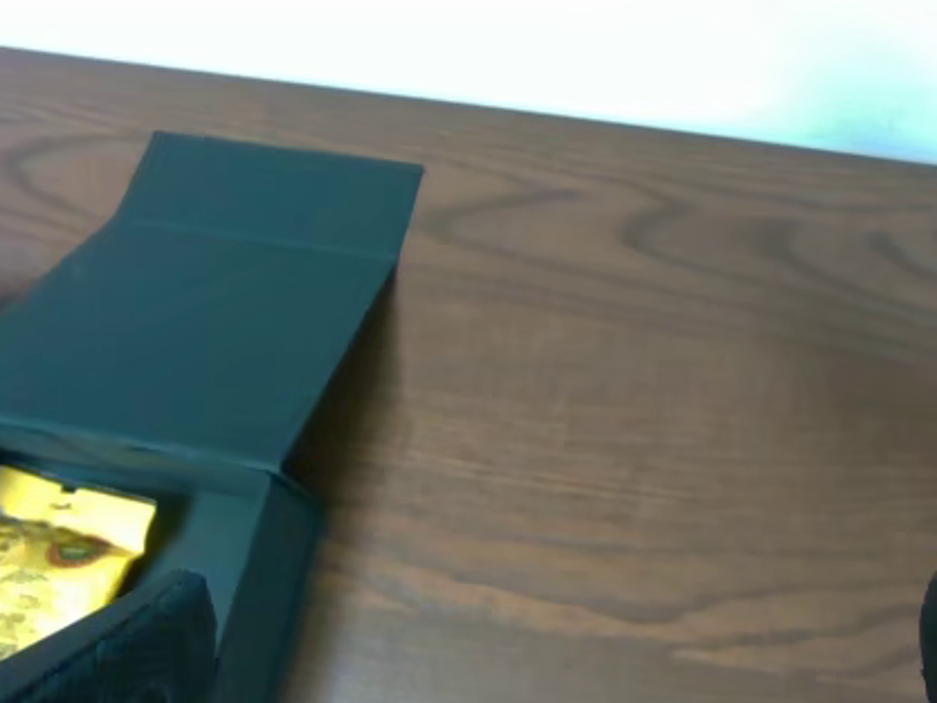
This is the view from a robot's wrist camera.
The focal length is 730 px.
the box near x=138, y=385 left/right of gripper: left
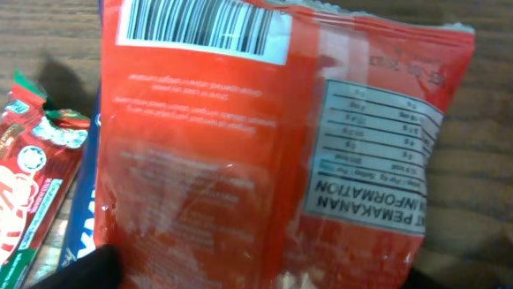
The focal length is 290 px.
the KitKat bar near x=29, y=168 left/right of gripper: left
